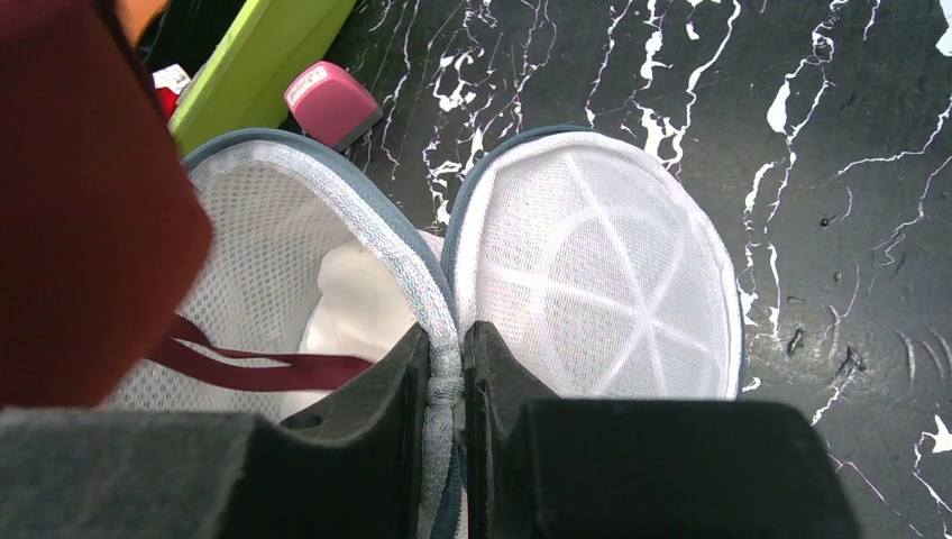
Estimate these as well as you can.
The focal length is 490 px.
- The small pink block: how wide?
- 0.052m
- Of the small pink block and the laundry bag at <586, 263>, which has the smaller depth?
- the laundry bag
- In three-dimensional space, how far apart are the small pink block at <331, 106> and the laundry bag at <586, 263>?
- 0.200m
